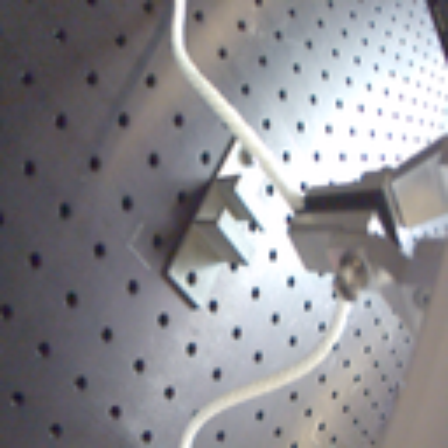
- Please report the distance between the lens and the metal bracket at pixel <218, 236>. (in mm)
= 206
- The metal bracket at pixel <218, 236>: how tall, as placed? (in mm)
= 30
